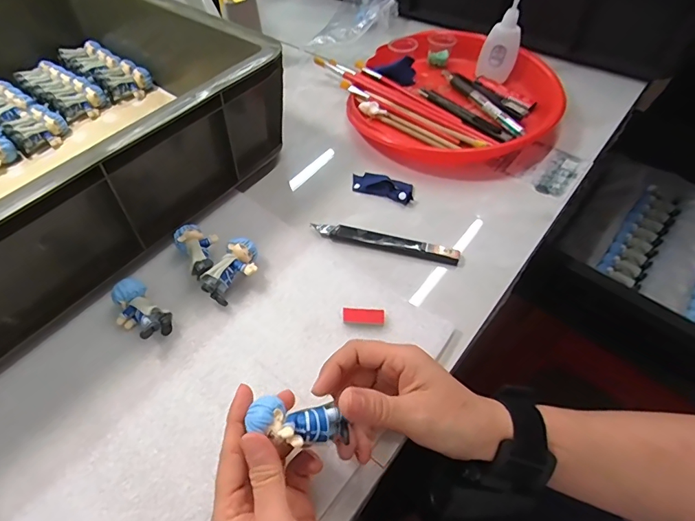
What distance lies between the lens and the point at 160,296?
368 millimetres

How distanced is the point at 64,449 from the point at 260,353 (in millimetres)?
156

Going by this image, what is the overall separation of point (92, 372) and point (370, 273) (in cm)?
24.7

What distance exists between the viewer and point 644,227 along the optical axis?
753mm

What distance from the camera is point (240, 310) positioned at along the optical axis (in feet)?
1.205

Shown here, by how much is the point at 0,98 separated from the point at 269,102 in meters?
0.368

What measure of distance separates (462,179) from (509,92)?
159mm

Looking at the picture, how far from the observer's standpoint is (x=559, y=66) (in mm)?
607

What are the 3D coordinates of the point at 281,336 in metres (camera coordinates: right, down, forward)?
(-0.056, 0.063, 0.353)

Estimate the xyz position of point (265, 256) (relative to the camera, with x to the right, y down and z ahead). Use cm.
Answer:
(-7.9, -0.4, 39.9)

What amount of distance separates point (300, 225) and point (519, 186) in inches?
9.22

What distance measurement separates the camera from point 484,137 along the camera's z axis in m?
0.499

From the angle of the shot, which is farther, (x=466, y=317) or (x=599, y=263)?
(x=599, y=263)

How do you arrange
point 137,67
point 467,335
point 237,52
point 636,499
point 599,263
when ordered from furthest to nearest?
point 599,263 → point 137,67 → point 237,52 → point 467,335 → point 636,499

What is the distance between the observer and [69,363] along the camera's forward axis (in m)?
0.322

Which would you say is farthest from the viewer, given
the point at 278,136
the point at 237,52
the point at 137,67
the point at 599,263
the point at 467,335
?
the point at 599,263

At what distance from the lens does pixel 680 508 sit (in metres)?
0.278

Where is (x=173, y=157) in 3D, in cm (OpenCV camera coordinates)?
(-19.9, -11.7, 47.0)

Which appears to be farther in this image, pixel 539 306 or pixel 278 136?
pixel 539 306

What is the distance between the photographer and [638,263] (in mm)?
709

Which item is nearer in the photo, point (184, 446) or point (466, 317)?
point (184, 446)

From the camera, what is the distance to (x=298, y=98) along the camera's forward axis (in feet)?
1.845

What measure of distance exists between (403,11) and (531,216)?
43.7 centimetres
